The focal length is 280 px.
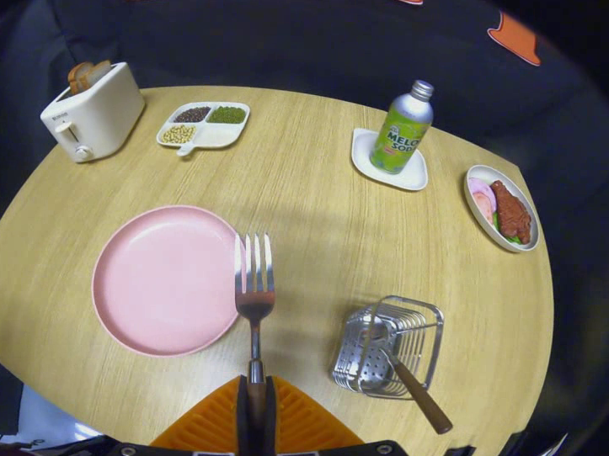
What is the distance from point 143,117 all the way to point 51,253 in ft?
1.27

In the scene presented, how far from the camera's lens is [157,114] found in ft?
1.64

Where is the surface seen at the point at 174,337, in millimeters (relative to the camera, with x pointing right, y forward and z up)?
(-145, 263, -141)

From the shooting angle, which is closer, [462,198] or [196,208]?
[196,208]

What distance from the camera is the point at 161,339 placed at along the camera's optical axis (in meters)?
0.26

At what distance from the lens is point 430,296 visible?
336 mm

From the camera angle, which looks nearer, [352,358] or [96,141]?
[352,358]

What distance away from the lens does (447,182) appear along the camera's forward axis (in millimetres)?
466

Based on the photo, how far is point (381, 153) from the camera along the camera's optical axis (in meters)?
0.42

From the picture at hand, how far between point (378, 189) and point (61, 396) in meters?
0.59

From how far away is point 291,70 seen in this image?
601 mm

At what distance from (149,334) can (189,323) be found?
0.176 ft

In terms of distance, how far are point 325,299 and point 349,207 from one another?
160mm

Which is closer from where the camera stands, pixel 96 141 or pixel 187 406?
pixel 187 406

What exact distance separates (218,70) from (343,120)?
16.15 inches

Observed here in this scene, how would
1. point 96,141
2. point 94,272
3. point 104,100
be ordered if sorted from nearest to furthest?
point 94,272, point 104,100, point 96,141

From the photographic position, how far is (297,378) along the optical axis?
264 millimetres

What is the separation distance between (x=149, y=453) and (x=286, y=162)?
0.44m

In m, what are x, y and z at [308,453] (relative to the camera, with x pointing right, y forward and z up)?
(0.005, 0.054, -0.074)

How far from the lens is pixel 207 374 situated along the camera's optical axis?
25.2 centimetres

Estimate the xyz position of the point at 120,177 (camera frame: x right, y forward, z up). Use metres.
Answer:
(-0.304, 0.389, 0.112)

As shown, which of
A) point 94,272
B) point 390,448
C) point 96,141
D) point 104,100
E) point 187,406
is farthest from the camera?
point 96,141

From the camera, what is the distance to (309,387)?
25.9 cm
